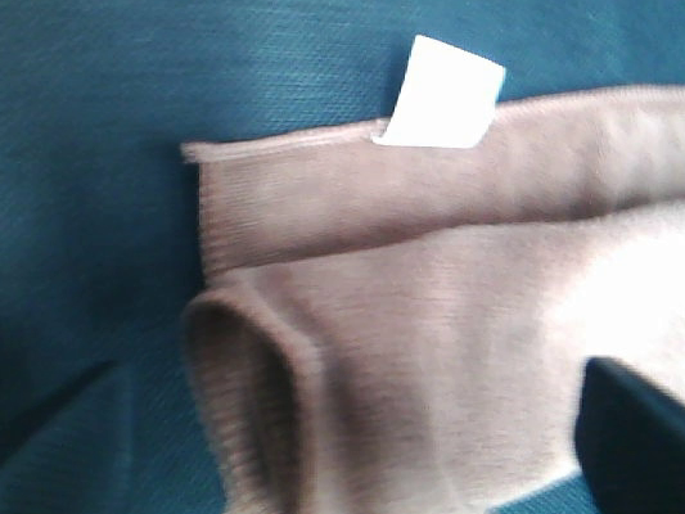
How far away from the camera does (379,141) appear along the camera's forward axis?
181 millimetres

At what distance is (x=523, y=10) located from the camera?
0.667 ft

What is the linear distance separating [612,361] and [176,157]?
0.357ft

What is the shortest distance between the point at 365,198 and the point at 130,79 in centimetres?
6.8

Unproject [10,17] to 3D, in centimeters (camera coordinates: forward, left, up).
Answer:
(14.4, 7.5, 5.4)

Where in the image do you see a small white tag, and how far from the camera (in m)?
(440,93), 0.189 m

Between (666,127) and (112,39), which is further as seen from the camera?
(666,127)

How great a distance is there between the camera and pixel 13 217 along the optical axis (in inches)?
5.67

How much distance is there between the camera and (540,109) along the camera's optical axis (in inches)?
8.08

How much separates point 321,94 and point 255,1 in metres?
0.029

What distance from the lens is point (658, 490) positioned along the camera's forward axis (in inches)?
3.69

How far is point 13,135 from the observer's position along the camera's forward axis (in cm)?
14.4

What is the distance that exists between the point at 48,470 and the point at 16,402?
61 millimetres

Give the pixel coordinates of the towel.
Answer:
[463,345]

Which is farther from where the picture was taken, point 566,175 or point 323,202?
point 566,175

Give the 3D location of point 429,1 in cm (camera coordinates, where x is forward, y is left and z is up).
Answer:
(18.8, -2.6, 7.7)

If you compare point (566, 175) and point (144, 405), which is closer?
point (144, 405)

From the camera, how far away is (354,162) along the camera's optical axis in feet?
0.582

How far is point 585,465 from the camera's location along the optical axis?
11.8cm
